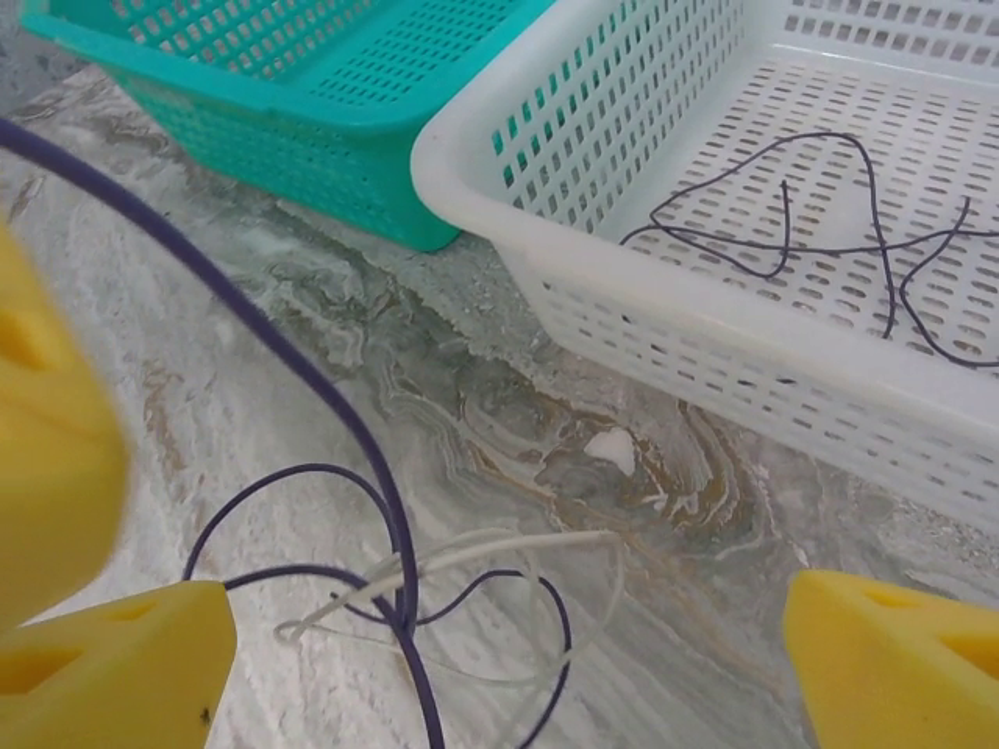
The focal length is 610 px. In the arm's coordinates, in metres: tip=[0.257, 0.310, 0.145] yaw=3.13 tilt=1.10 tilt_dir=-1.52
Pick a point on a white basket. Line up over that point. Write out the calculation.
White basket: at (618, 102)
Going straight down, the gripper lands at: (554, 727)
Error right in the picture ≈ 0.049 m
Error up in the picture ≈ 0.246 m
Picture right, in the arm's axes = (cos(yaw), sin(yaw)) = (cos(3.13), sin(3.13)) = (-1.000, 0.012)
Picture up, in the arm's axes = (-sin(yaw), cos(yaw)) = (-0.012, -1.000)
Move = error right · picture right + error up · picture up = 0.049 · (-1.000, 0.012) + 0.246 · (-0.012, -1.000) = (-0.052, -0.245) m
Goal = tip + move = (0.257, 0.310) + (-0.052, -0.245) = (0.205, 0.065) m
Distance to move = √((-0.052)² + (-0.245)²) = 0.250 m
Lined up to begin with (within 0.02 m)? 0.250 ≥ 0.02, so no
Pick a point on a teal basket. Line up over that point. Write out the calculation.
Teal basket: at (300, 97)
Going straight down, the gripper lands at: (554, 727)
Error right in the picture ≈ -0.076 m
Error up in the picture ≈ 0.191 m
Picture right, in the arm's axes = (cos(yaw), sin(yaw)) = (cos(3.13), sin(3.13)) = (-1.000, 0.012)
Picture up, in the arm's axes = (-sin(yaw), cos(yaw)) = (-0.012, -1.000)
Move = error right · picture right + error up · picture up = -0.076 · (-1.000, 0.012) + 0.191 · (-0.012, -1.000) = (0.074, -0.192) m
Goal = tip + move = (0.257, 0.310) + (0.074, -0.192) = (0.331, 0.118) m
Distance to move = √(0.074² + (-0.192)²) = 0.206 m
Lined up to begin with (within 0.02 m)? 0.206 ≥ 0.02, so no
